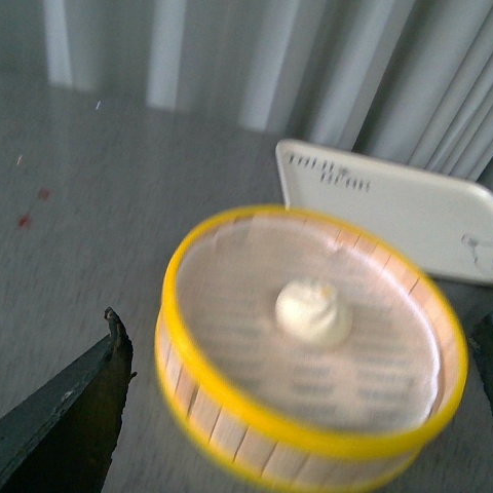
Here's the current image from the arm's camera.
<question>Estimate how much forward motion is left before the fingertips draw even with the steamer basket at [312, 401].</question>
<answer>around 10.6 centimetres</answer>
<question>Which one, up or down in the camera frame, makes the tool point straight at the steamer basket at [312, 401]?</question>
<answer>down</answer>
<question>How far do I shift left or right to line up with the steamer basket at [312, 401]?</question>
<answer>right: 2.6 centimetres</answer>
